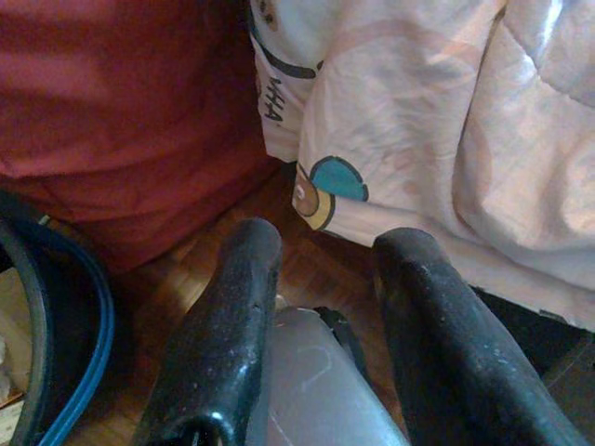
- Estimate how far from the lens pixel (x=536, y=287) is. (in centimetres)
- Pixel (x=536, y=287) appears at a camera distance of 27.2 centimetres.
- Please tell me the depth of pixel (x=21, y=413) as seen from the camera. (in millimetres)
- The distance from the camera to pixel (x=21, y=413) is 246 millimetres.
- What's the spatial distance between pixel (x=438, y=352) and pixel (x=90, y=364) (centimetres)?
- Pixel (x=438, y=352) and pixel (x=90, y=364) sit about 31.6 centimetres from each other.
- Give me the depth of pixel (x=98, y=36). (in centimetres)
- From where the picture was taken, pixel (x=98, y=36) is about 25.6 centimetres away.
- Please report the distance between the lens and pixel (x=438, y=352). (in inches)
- From the viewpoint of this photo, pixel (x=438, y=352) is 2.4 inches away.
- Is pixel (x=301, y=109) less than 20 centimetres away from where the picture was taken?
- no
